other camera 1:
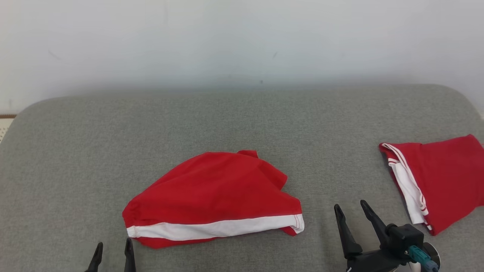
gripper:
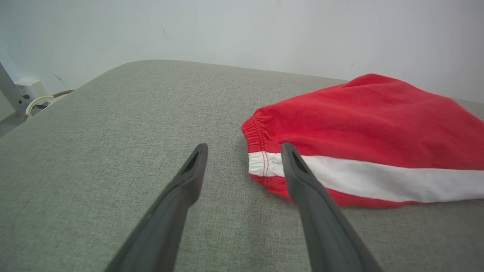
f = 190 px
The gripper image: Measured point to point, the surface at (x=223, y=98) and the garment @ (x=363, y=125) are 17.5 cm apart.
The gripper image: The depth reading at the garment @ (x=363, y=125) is 15.4 cm.
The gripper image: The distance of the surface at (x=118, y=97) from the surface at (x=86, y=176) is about 13.8 cm.
